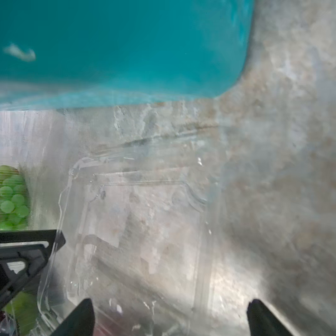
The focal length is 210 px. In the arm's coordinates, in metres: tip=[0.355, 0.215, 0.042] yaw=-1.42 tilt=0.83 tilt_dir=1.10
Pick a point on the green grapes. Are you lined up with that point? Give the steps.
Green grapes: at (5, 193)
Where the gripper would land if it went straight down: (218, 285)
Gap right in the picture ≈ -0.396 m
Gap up in the picture ≈ 0.038 m
Picture right, in the arm's axes = (cos(yaw), sin(yaw)) = (cos(-1.42), sin(-1.42)) = (0.150, -0.989)
Picture up, in the arm's axes = (-sin(yaw), cos(yaw)) = (0.989, 0.150)
Move = gap right × picture right + gap up × picture up = -0.396 × (0.150, -0.989) + 0.038 × (0.989, 0.150) = (-0.022, 0.397) m
Goal = tip + move = (0.355, 0.215) + (-0.022, 0.397) = (0.333, 0.612) m
Length of the move = √((-0.022)² + 0.397²) = 0.398 m
Lined up (within 0.02 m)? 0.398 ≥ 0.02, so no
